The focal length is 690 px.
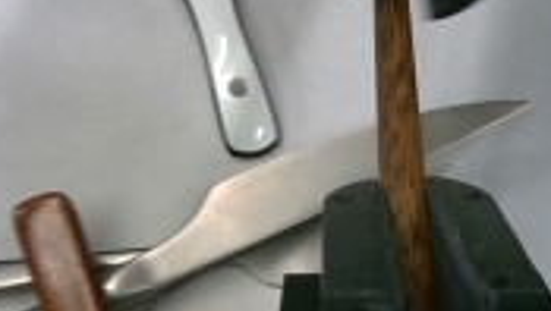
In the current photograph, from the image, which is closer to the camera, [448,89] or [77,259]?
[77,259]

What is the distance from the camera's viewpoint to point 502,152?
212mm

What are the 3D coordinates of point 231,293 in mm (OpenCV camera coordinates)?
(-12, 39, 193)

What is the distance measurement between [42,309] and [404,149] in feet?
0.360

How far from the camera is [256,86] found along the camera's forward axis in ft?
0.708

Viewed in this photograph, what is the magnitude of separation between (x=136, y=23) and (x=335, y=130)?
0.261ft

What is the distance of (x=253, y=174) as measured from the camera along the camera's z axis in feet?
0.643

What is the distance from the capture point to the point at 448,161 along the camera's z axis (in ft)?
0.676

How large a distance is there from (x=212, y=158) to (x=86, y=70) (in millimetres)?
54

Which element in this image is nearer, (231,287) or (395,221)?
(395,221)

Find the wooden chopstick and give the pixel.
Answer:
(401,48)

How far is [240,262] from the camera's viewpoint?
195mm

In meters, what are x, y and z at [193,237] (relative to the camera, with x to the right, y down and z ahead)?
(-0.022, 0.023, 0.191)

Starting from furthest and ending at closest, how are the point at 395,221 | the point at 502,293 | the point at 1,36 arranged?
the point at 1,36
the point at 395,221
the point at 502,293

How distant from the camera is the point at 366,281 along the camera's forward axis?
79mm

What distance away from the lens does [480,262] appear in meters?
0.079

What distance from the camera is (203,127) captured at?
0.221 m

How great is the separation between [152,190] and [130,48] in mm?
55
